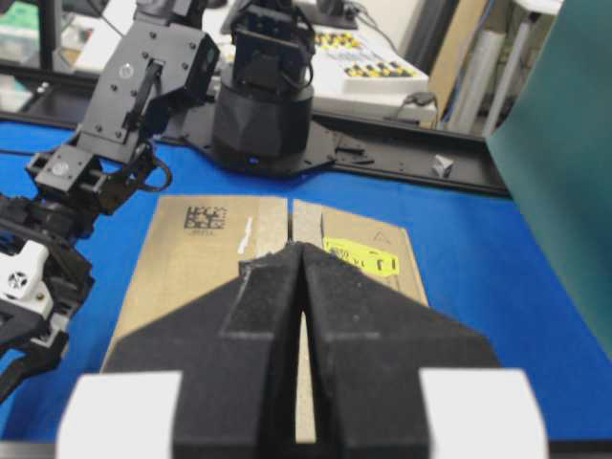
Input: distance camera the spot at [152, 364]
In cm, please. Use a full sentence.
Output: The spot at [152, 364] is at a depth of 8.8 centimeters.
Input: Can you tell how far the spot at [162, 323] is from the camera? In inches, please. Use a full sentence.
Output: From where the picture was taken, the spot at [162, 323] is about 4.1 inches away.
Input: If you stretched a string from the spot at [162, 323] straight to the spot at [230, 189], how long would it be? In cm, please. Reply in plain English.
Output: Straight-line distance, the spot at [162, 323] to the spot at [230, 189]: 64.6 centimeters.
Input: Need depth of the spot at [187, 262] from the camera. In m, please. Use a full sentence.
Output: The spot at [187, 262] is at a depth of 0.431 meters.
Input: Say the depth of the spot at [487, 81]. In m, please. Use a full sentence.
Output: The distance from the camera to the spot at [487, 81] is 2.638 meters.
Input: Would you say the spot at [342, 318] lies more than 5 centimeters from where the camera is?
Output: yes
